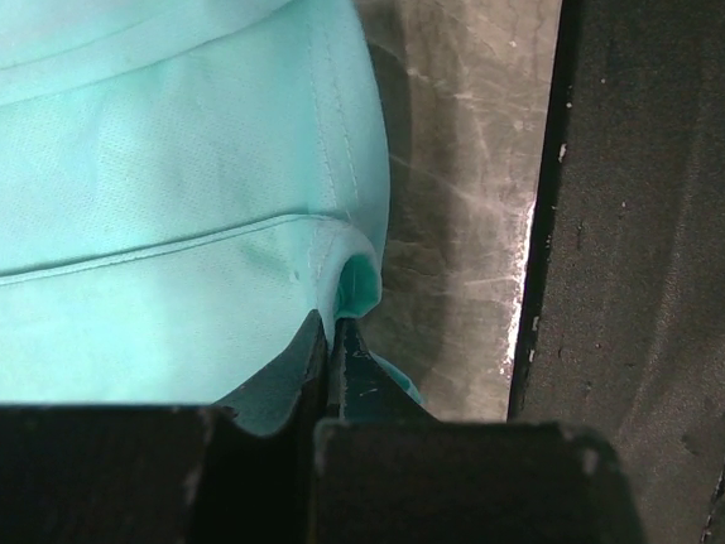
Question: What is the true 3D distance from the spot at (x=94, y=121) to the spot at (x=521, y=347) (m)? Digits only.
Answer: 0.157

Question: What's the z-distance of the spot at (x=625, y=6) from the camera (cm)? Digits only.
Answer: 13.0

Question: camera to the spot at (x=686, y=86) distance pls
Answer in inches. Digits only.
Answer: 5.2

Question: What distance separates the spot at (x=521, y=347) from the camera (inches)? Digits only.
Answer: 6.3

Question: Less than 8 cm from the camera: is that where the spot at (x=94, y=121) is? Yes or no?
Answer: no

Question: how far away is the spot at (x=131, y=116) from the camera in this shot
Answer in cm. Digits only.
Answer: 15.5

